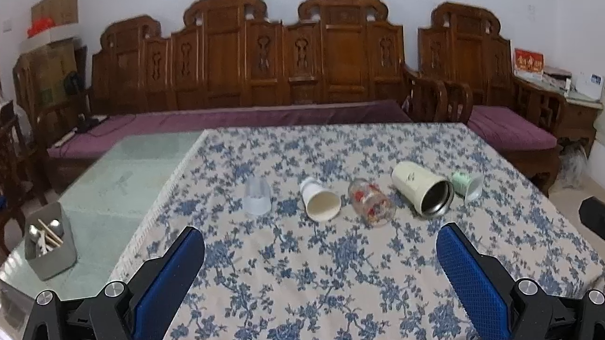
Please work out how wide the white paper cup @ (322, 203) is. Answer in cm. 6.4 centimeters
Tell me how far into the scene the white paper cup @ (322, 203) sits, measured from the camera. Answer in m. 0.559 meters
